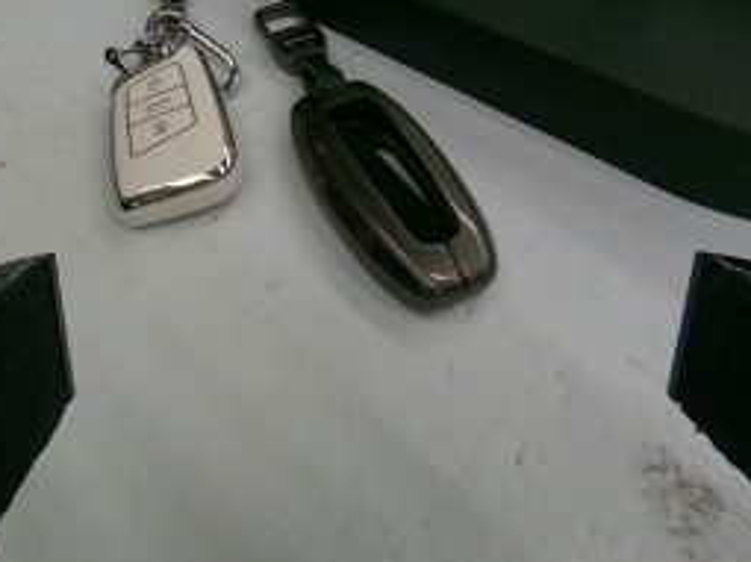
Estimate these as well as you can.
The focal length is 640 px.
[INFO] the white fob width: 37mm
[INFO] camera depth of the white fob: 198mm
